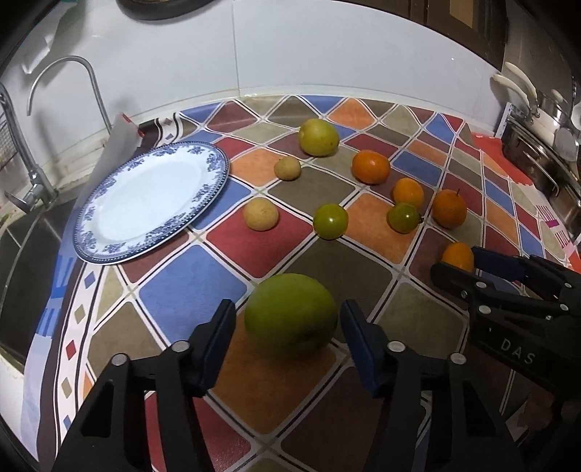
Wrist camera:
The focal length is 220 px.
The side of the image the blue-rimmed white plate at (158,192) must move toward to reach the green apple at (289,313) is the right.
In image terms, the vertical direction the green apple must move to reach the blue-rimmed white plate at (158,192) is up.
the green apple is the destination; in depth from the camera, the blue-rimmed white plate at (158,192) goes closer
